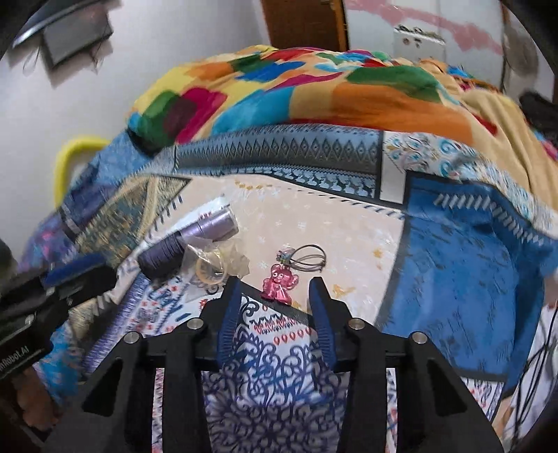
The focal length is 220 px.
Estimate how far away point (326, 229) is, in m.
0.161
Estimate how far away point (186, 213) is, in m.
0.206
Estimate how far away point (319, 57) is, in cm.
47.7
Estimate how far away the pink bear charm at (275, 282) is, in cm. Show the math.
Physical size: about 2.0 cm
Opposite edges: (265, 279), (293, 287)
Apparent size = sqrt((293 - 265)^2 + (287 - 279)^2) = 29 px
Distance from the camera = focal length * physical size / apparent size = 220 * 2.0 / 29 = 15.2 cm
